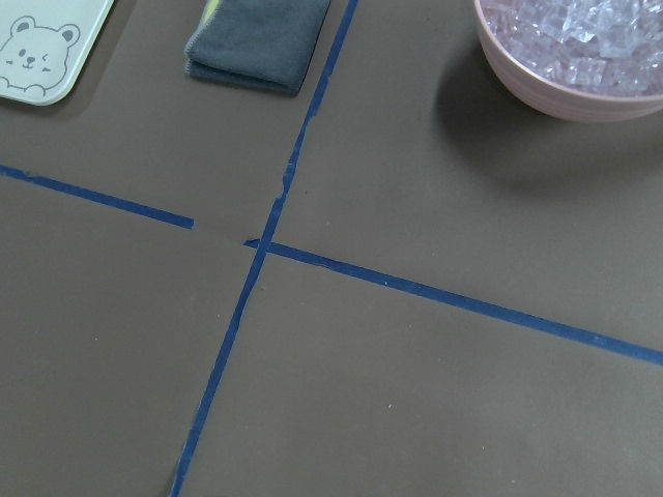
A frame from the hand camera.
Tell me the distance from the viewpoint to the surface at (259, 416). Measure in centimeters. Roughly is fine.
39 cm.

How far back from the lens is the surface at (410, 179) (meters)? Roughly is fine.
0.42 m.

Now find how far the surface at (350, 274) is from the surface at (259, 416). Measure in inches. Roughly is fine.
5 in.

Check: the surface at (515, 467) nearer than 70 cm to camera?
Yes.

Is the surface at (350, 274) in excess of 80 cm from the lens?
No.

